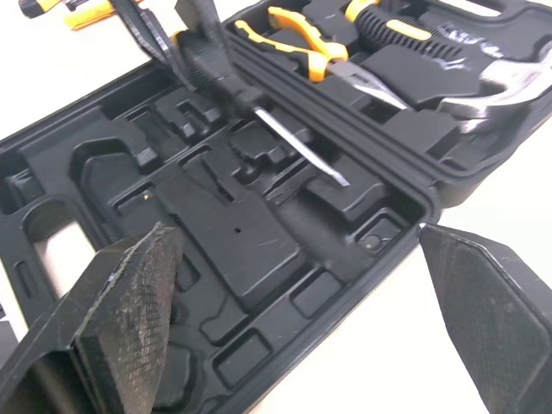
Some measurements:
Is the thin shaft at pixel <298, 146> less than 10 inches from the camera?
Yes.
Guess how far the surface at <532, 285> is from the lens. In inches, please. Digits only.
2.4
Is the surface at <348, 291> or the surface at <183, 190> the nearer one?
surface at <348, 291>
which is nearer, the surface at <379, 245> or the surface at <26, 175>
surface at <379, 245>
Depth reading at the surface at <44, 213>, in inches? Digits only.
7.5
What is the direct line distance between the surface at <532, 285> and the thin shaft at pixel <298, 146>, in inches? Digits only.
5.8
